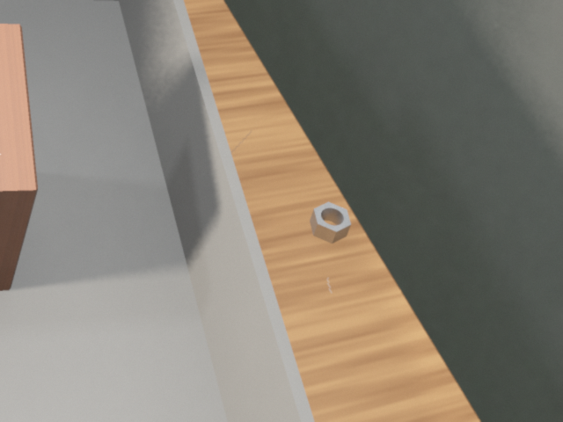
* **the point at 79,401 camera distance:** 47.9 centimetres
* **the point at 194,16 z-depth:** 66.2 centimetres
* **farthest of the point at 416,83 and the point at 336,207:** the point at 416,83
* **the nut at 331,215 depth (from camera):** 57.7 centimetres
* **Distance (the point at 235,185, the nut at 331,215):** 11.1 centimetres
